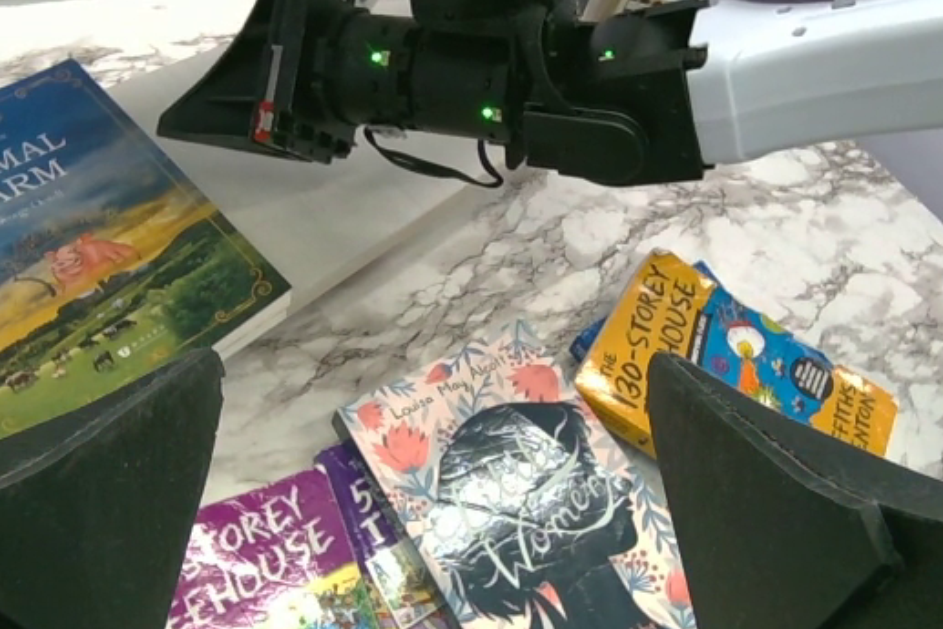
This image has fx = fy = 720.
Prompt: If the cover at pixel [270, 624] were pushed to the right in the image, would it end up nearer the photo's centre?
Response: yes

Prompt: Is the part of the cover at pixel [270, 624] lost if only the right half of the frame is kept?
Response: yes

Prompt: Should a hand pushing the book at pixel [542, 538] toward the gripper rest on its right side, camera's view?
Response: yes

